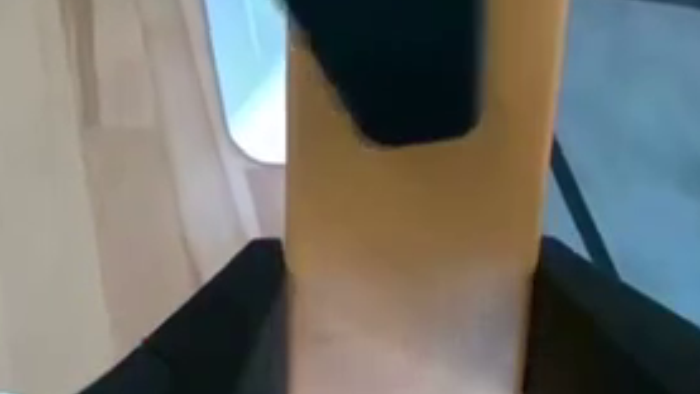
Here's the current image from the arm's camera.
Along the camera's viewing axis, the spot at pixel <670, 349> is 7.7 cm out.
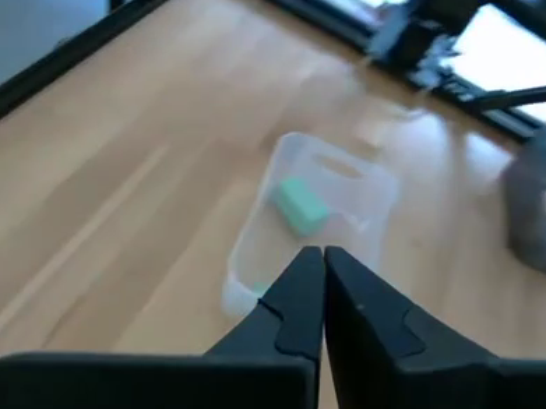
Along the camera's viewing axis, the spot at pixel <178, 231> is 46.9 cm out.
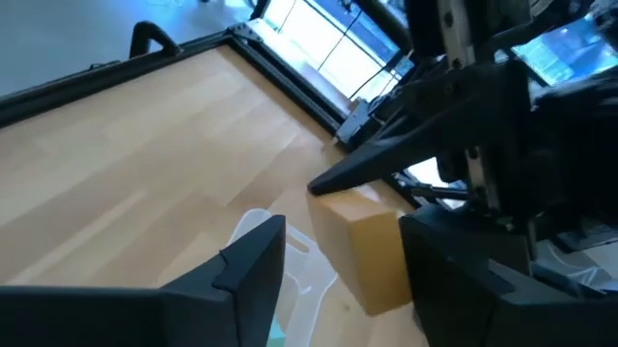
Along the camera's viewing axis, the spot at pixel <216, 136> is 51.3 cm out.
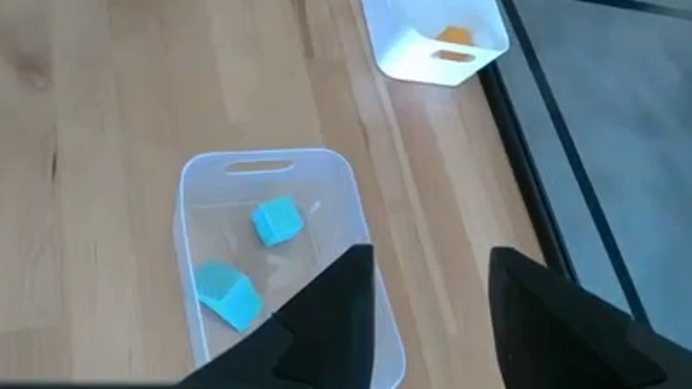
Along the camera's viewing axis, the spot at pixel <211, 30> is 56.7 cm out.
